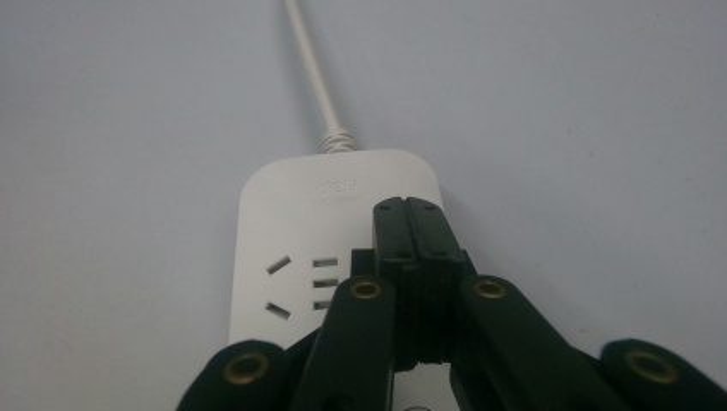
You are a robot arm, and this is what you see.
- Give me the range from the camera to the power strip @ (295,257). I need it in mm.
- Approximately 112 mm.
- How far back from the lens is the sockets @ (300,285) in mm?
- Approximately 109 mm.
- please estimate depth for the spot at pixel (143,36)
I need it in mm.
- Approximately 205 mm.
- is the camera less than 100 mm away from the spot at pixel (686,21)
- No.
- Which would the camera see as farther away: the spot at pixel (184,381) or the spot at pixel (506,43)?
- The spot at pixel (506,43).
